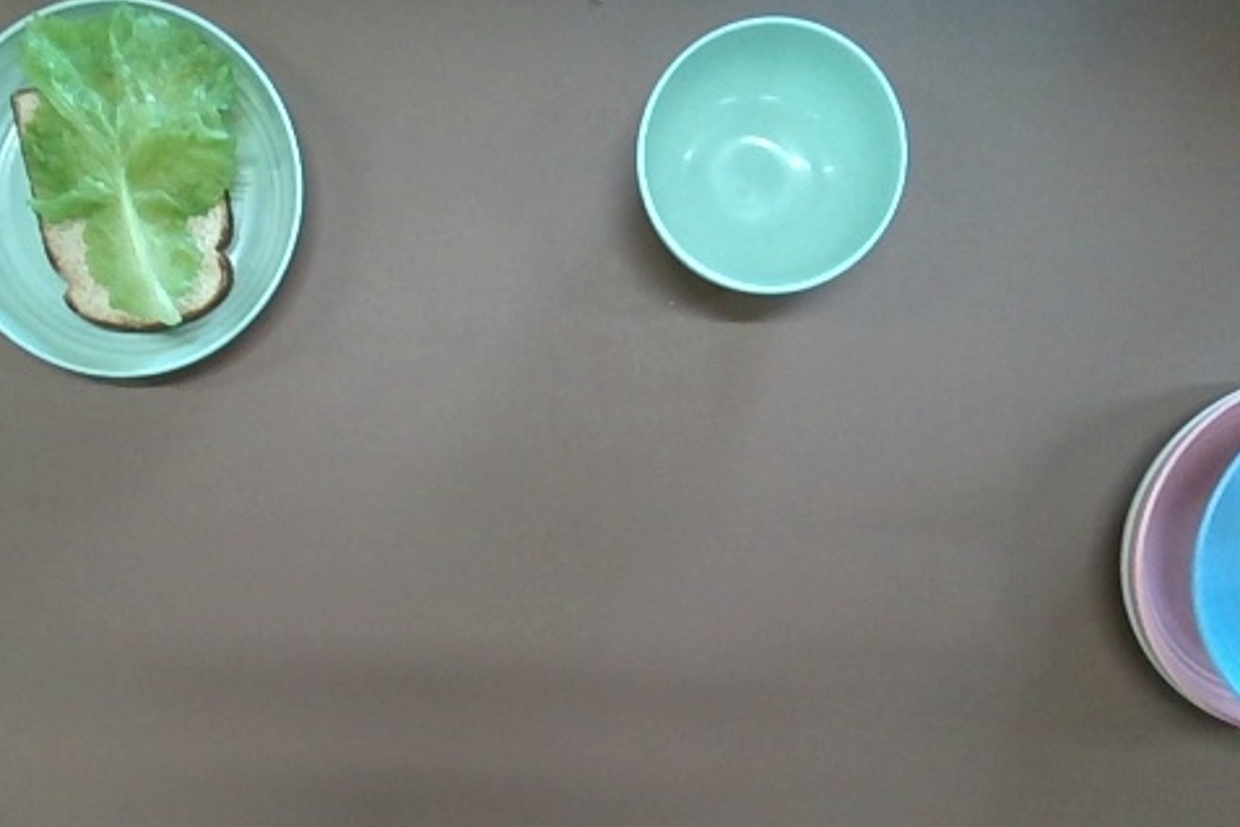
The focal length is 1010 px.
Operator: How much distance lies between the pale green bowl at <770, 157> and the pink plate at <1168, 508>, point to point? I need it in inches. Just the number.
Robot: 11.2
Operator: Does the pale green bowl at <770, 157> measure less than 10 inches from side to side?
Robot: yes
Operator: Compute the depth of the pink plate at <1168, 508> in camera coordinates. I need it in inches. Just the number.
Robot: 21.1
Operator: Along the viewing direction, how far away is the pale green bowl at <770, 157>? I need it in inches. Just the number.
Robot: 21.1
